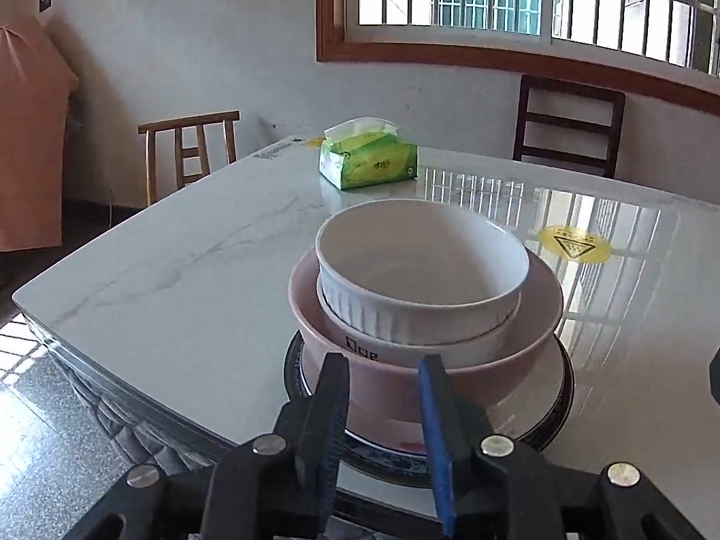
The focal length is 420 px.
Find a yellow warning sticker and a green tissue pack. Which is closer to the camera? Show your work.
Yellow warning sticker: at (579, 245), depth ≈ 47.8 cm
Green tissue pack: at (360, 150), depth ≈ 61.0 cm
Compare the depths: 47.8 < 61.0
Closer: yellow warning sticker
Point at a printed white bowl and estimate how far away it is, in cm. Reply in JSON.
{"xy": [409, 270], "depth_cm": 24.7}
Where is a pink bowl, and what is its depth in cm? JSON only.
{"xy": [386, 390], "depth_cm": 17.2}
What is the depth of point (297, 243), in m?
0.471
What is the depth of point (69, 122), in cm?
168.0
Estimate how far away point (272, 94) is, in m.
1.440
